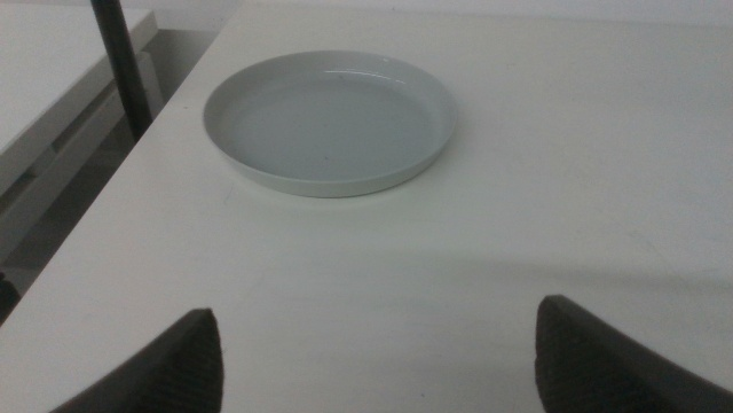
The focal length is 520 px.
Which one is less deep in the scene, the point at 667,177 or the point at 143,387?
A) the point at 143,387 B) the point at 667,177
A
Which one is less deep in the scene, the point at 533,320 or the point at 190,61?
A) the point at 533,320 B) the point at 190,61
A
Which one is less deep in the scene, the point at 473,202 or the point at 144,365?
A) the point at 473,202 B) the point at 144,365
B
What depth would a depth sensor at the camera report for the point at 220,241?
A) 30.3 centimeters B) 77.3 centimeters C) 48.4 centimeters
A
